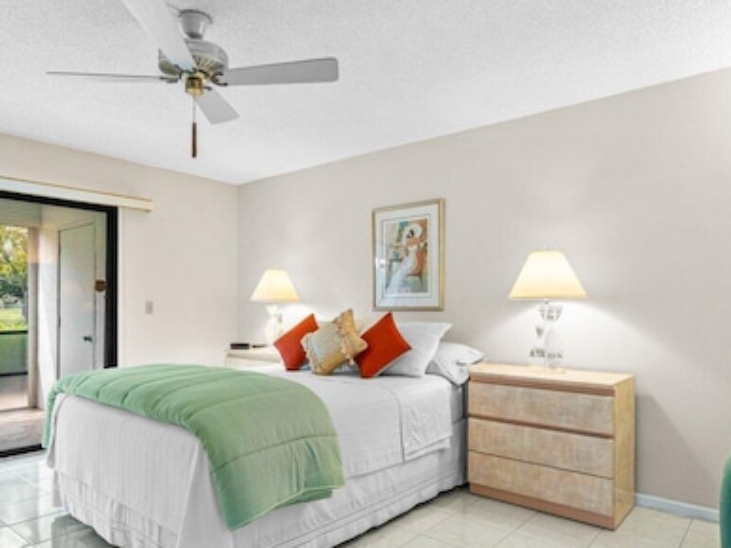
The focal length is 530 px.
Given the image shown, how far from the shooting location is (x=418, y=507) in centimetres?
311

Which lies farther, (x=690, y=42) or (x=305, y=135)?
(x=305, y=135)

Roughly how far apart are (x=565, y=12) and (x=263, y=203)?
3517 millimetres

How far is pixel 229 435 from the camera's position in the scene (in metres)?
2.00

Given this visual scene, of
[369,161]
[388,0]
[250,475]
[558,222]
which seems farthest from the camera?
[369,161]

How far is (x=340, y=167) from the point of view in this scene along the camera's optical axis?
4782 millimetres

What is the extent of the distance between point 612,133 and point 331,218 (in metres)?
2.34

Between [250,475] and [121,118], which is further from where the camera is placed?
[121,118]

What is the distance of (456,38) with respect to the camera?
267 centimetres

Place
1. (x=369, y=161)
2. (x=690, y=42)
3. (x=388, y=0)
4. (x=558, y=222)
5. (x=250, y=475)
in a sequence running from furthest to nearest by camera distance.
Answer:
(x=369, y=161)
(x=558, y=222)
(x=690, y=42)
(x=388, y=0)
(x=250, y=475)

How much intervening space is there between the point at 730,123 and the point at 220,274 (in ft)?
14.1

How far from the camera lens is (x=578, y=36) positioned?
2697mm

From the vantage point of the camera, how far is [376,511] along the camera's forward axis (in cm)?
275

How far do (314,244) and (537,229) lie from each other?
207cm

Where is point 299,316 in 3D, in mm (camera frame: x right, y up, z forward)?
(-650, -420, 5002)

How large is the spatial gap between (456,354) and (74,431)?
7.76 ft

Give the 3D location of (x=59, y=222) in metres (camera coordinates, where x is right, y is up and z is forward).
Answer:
(-2.61, 0.43, 4.35)

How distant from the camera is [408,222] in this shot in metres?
4.28

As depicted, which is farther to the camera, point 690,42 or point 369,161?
point 369,161

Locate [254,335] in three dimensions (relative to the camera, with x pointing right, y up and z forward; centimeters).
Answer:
(-118, -65, 538)

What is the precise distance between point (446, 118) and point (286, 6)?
5.51 feet

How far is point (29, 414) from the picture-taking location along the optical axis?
431 cm

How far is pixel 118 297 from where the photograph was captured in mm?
4502
